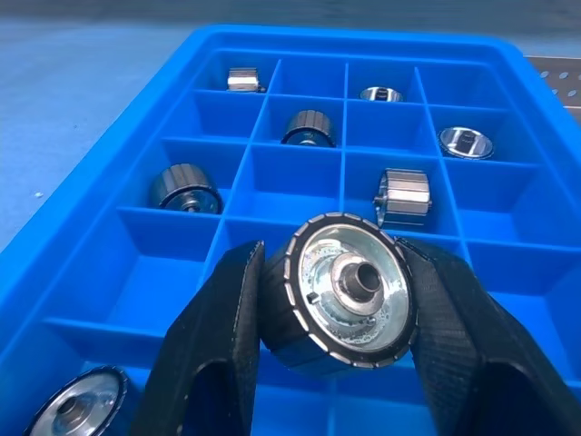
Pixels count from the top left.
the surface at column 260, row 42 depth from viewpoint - 24.5 cm
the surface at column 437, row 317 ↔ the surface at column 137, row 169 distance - 14.4 cm
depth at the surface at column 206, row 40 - 23.5 cm
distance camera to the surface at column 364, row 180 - 19.2 cm
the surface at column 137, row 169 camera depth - 16.4 cm
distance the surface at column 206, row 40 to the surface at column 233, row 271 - 21.2 cm
